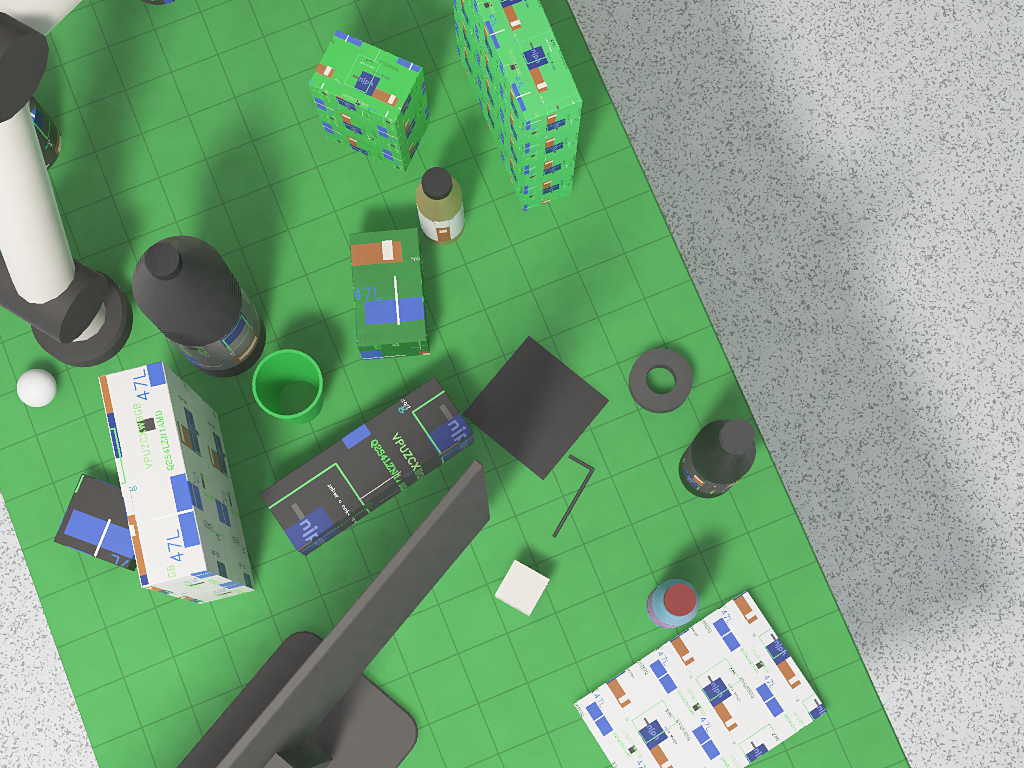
farther from viewpoint the bottle located at [672, 604] vs pixel [802, 270]: pixel [802, 270]
the box located at [175, 486] depth (from camera) (metres): 1.4
camera-nearest of pixel [737, 716] and pixel [88, 765]: pixel [737, 716]
Euclidean distance pixel [419, 43] to the bottle located at [672, 604] (metres): 0.7
pixel [352, 70] camera distance (metres): 1.6
